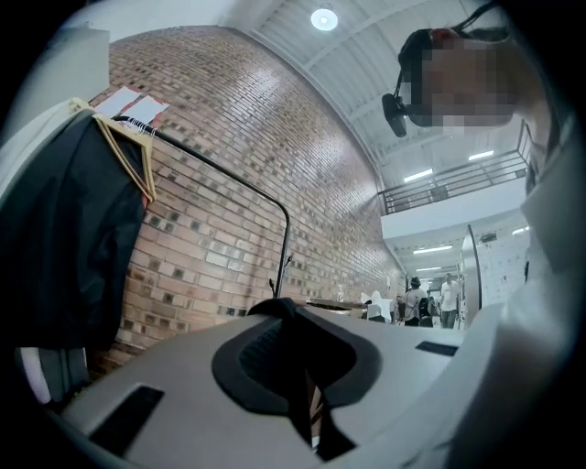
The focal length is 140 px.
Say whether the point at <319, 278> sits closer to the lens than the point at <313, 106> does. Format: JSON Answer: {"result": true}
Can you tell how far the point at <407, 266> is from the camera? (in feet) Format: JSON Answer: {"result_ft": 15.1}
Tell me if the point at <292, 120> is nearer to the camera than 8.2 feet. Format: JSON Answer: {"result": true}
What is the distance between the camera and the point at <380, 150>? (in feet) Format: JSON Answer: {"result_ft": 13.5}
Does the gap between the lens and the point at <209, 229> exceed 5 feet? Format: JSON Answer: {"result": false}
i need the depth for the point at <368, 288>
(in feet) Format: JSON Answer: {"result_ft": 6.7}
